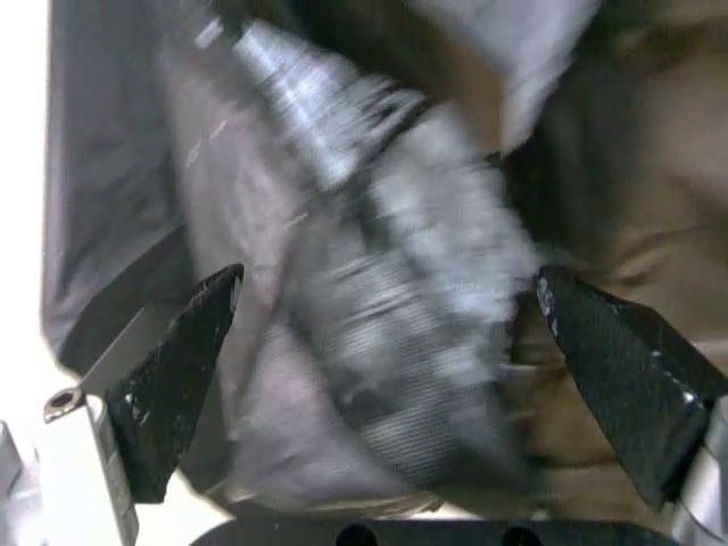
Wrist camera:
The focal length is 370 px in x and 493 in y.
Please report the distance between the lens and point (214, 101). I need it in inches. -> 6.7 in
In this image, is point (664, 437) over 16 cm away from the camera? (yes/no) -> no
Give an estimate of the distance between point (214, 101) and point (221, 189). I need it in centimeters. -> 3.0 cm
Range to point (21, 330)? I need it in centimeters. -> 19.0 cm
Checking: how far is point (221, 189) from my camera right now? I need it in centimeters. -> 17.9 cm
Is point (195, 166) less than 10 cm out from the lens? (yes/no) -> no
